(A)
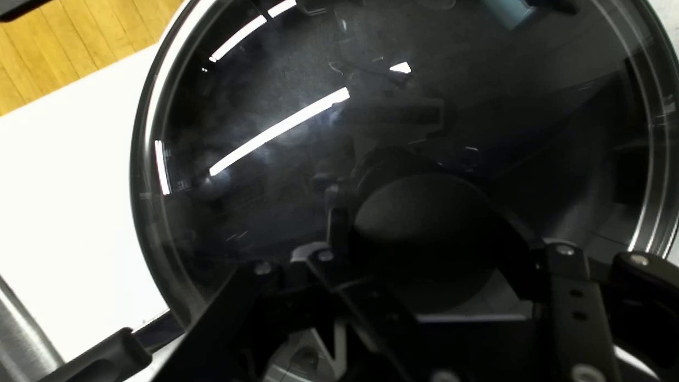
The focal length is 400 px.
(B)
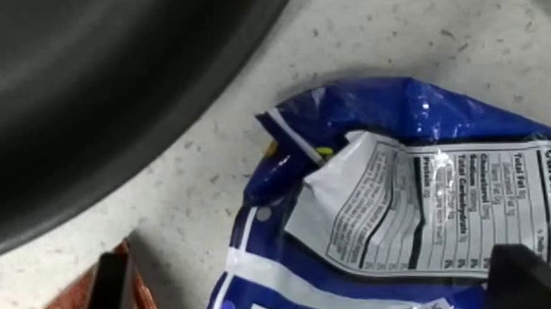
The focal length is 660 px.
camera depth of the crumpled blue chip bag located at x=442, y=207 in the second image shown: 8.7 in
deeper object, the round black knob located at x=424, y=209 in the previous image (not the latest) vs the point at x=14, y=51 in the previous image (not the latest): the point at x=14, y=51 in the previous image (not the latest)
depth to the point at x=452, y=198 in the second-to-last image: 5.7 in
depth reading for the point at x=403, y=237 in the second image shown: 8.4 in
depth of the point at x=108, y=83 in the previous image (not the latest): 10.0 in
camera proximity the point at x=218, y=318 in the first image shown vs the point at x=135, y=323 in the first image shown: the point at x=218, y=318 in the first image shown
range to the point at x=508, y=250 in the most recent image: 6.2 in
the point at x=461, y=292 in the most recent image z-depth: 8.5 in
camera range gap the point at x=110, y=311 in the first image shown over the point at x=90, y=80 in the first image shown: 1.8 in
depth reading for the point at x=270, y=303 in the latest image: 7.7 in
